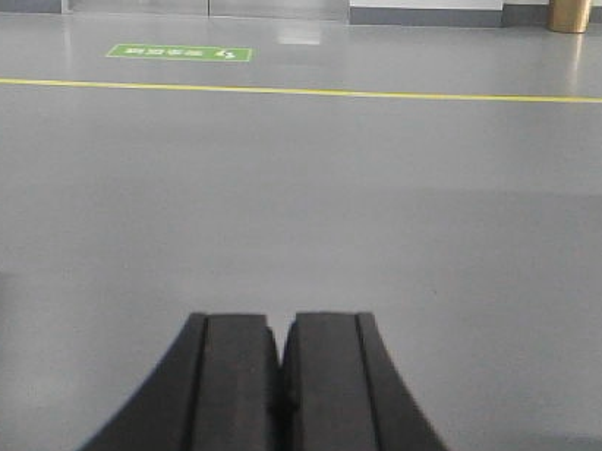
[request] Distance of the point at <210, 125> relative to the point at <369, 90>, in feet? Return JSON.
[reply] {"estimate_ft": 2.7}
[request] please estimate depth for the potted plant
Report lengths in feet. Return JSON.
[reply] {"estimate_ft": null}
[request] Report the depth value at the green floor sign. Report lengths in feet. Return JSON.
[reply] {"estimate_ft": 12.0}
